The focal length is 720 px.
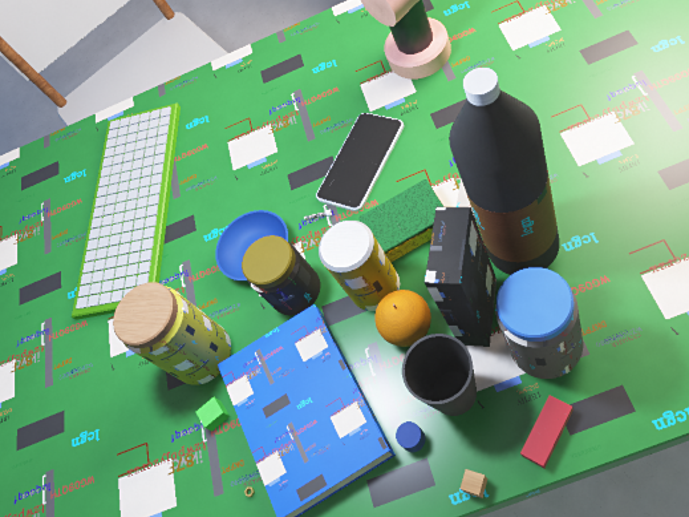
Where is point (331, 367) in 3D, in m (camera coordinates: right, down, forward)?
(-0.015, 0.128, 0.858)

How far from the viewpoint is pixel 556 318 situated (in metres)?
0.688

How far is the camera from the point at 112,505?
902 mm

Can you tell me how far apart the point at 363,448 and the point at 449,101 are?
1.627ft

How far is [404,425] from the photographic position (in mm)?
801

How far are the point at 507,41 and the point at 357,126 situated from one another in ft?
0.829

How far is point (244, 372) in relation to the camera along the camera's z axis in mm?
894

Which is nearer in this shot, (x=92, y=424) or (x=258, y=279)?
(x=258, y=279)

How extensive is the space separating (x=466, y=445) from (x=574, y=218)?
0.990ft

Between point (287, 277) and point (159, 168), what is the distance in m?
0.369

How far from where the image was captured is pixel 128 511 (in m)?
0.891

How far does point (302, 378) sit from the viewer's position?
2.837 ft

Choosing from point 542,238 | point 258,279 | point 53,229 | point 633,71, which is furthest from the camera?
point 53,229

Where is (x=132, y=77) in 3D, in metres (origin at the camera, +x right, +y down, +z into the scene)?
(-0.568, -0.484, 1.916)

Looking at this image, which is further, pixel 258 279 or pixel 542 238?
pixel 258 279

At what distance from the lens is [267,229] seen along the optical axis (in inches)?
39.59

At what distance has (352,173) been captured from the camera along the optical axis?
99.8 cm
